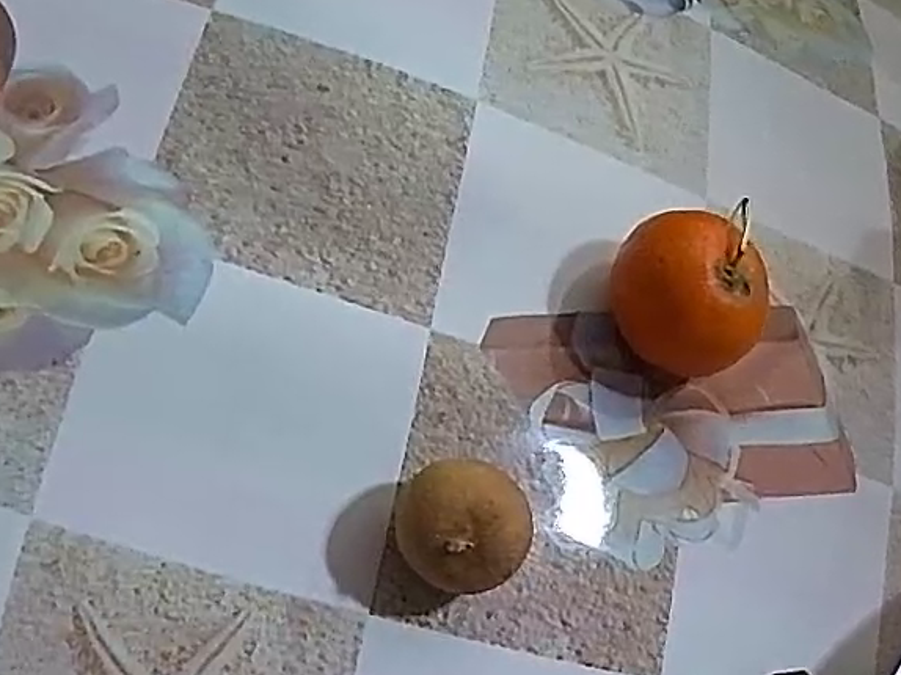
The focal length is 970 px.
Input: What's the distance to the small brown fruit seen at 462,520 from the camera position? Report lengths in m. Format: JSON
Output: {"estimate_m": 0.17}
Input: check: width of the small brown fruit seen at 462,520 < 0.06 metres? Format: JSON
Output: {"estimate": true}
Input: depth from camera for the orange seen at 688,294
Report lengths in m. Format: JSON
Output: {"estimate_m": 0.19}
